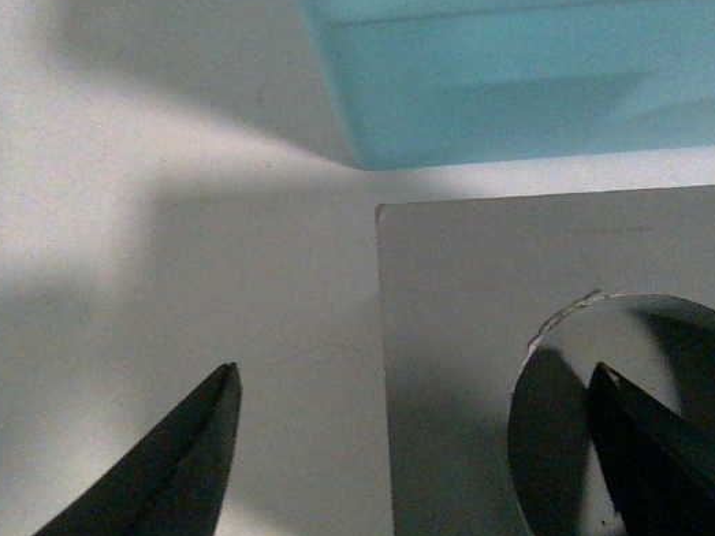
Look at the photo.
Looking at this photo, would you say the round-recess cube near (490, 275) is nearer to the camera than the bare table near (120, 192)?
Yes.
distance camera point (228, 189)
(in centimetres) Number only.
19.0
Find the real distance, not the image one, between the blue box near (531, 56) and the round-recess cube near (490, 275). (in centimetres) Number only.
5.4
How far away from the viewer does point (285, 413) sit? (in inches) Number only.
6.7
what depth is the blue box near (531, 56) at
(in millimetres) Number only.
116
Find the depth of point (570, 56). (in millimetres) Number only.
117
